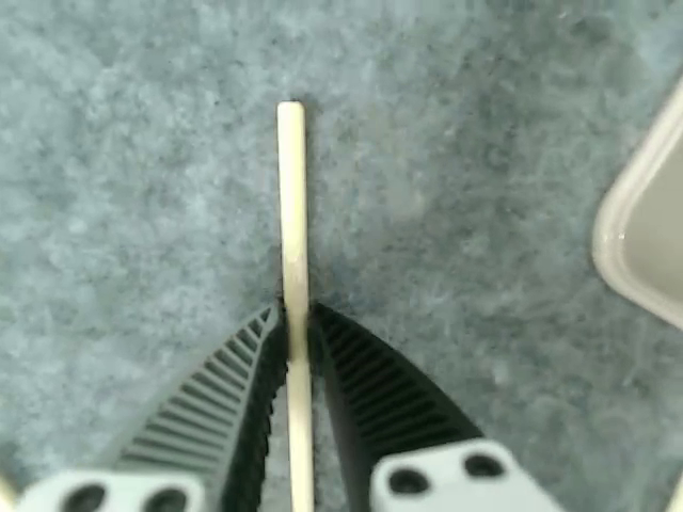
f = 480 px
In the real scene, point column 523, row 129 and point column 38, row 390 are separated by 148 millimeters, point to point.
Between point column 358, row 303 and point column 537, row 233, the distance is 51 millimeters.
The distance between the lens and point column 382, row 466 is 74 millimeters.
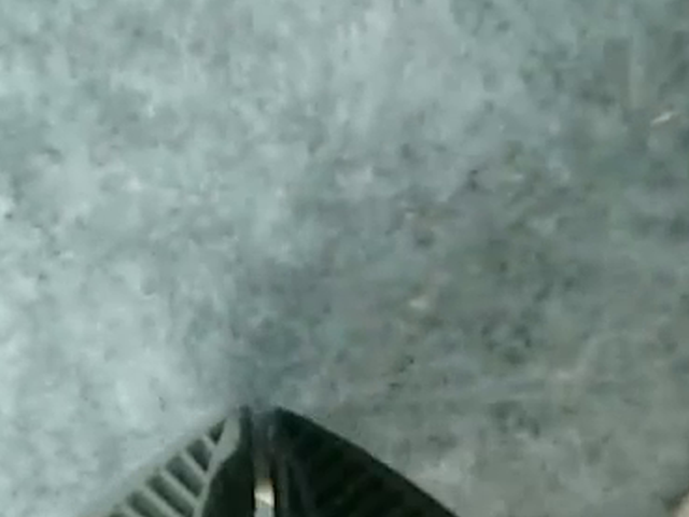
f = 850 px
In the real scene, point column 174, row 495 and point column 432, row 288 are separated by 52 millimeters, point to point.
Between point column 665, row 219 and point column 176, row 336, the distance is 78 millimeters.
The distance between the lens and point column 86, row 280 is 131 millimeters.
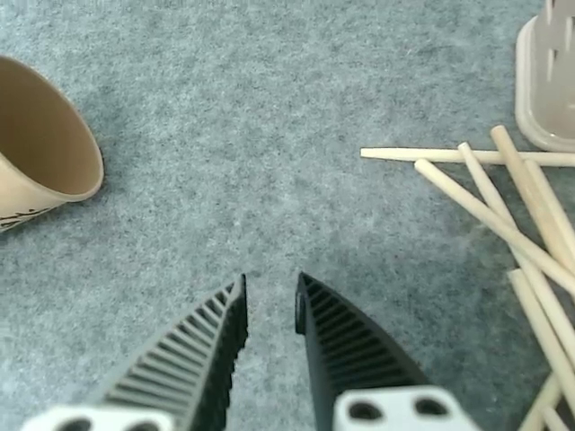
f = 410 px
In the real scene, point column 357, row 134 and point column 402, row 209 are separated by 41 millimeters, point to point.
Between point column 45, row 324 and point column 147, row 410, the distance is 149 millimeters.
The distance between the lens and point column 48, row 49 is 236 millimeters.
